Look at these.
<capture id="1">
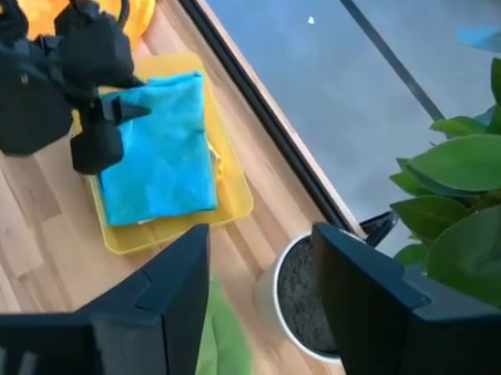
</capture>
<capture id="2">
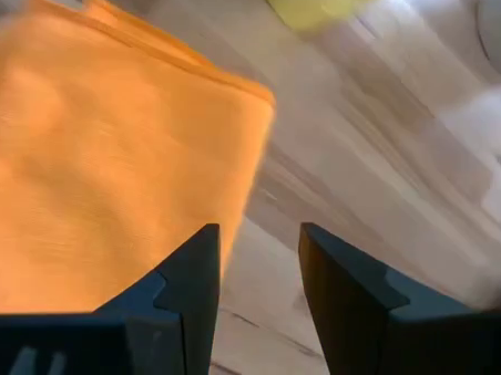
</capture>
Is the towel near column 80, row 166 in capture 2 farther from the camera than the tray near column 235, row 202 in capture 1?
no
